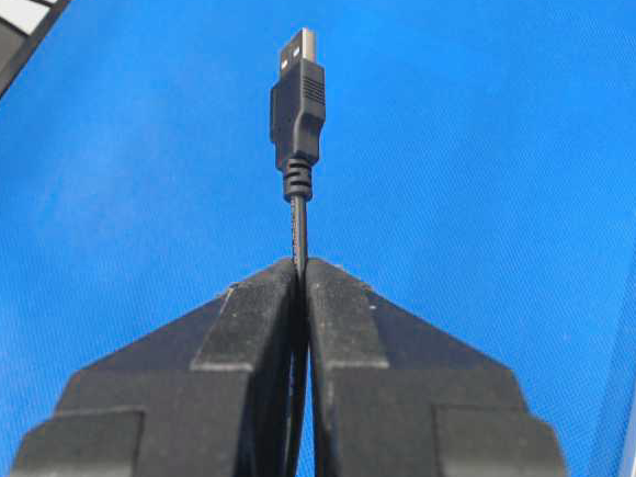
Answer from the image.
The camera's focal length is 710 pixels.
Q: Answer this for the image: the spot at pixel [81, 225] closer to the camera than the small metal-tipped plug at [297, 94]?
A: Nope.
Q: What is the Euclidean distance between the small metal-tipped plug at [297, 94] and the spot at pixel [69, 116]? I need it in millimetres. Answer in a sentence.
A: The small metal-tipped plug at [297, 94] and the spot at pixel [69, 116] sit about 149 mm from each other.
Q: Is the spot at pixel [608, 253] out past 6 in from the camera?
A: Yep.
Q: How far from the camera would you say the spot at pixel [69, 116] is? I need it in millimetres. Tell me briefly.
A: The spot at pixel [69, 116] sits 282 mm from the camera.
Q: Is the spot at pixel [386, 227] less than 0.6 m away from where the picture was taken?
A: Yep.
